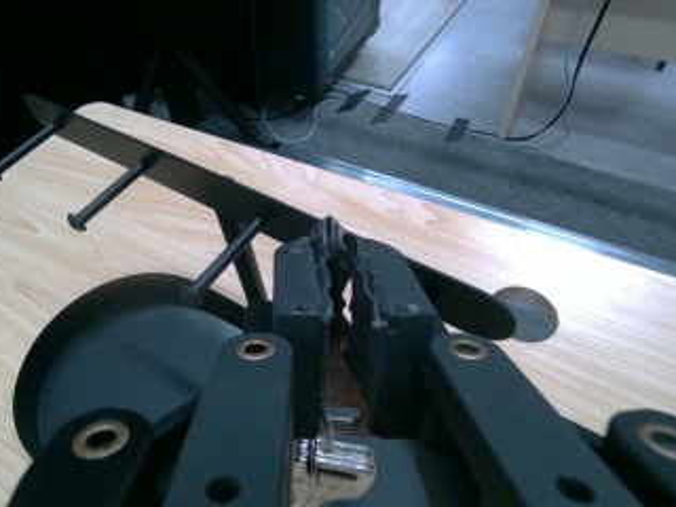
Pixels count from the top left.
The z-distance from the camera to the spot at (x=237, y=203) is 18.6 cm.
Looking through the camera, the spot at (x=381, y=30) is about 213.5 cm away.
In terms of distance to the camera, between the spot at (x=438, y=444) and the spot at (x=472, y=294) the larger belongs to the spot at (x=472, y=294).
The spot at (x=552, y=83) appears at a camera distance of 181.5 cm.
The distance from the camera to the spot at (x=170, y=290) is 35.1 cm.
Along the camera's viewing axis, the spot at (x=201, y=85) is 146.7 cm out.
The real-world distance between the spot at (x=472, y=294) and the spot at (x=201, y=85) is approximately 150.8 cm.
